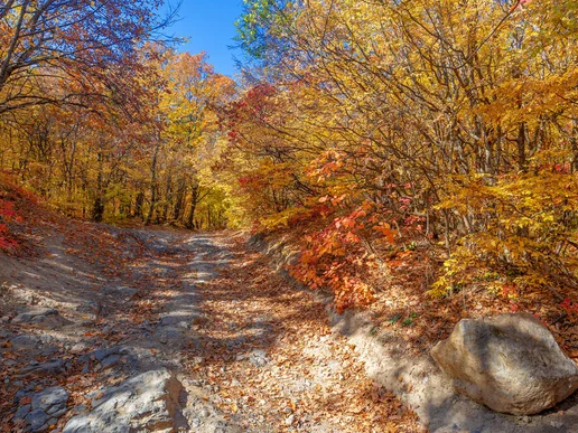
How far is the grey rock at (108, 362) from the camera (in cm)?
521.1
